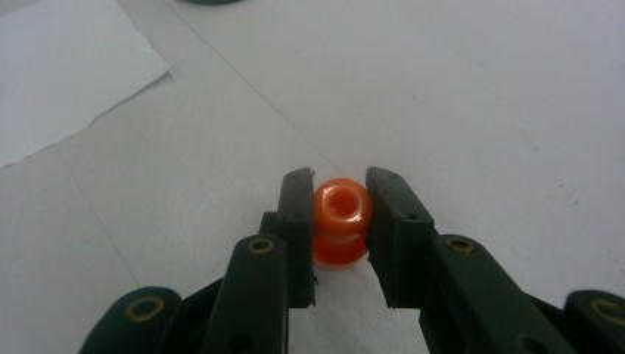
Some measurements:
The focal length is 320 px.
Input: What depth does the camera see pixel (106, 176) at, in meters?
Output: 0.143
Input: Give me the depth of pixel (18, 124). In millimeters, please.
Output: 153
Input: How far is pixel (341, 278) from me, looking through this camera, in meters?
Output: 0.126
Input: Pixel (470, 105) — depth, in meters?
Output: 0.167
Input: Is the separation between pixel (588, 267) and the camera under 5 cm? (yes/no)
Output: no
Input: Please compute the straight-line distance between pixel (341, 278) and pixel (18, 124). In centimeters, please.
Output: 16.8
